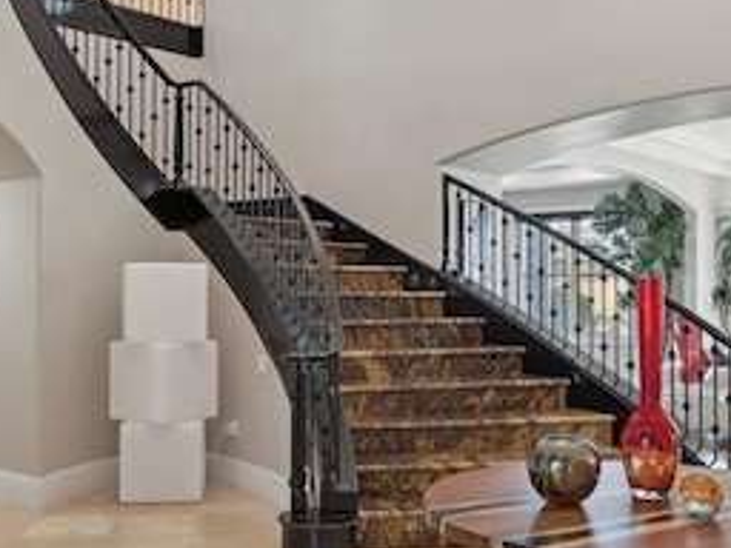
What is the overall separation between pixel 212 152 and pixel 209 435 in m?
2.34

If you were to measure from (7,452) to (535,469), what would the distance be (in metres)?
4.78

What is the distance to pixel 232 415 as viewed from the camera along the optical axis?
6885mm

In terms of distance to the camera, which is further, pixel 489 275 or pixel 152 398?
pixel 489 275

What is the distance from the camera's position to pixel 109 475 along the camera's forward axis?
264 inches

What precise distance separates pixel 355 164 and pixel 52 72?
247 centimetres

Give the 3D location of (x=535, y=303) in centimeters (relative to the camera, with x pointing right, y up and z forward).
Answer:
(137, -24, 781)

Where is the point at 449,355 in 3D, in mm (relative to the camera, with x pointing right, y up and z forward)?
(550, -537, 6316)

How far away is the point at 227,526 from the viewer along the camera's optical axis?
562 centimetres

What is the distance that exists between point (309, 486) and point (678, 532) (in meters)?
3.01

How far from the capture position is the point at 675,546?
216cm

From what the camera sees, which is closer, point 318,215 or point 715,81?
point 715,81

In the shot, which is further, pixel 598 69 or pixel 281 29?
pixel 281 29

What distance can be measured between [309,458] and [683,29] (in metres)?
3.53

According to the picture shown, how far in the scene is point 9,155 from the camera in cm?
604

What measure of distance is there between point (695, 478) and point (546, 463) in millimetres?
390

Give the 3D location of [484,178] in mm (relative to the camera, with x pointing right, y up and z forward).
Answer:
(909, 738, 7415)

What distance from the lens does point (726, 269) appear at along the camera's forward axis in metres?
12.2

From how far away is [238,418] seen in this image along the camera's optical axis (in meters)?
6.84

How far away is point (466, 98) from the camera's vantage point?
6993 millimetres

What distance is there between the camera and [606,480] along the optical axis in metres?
2.88
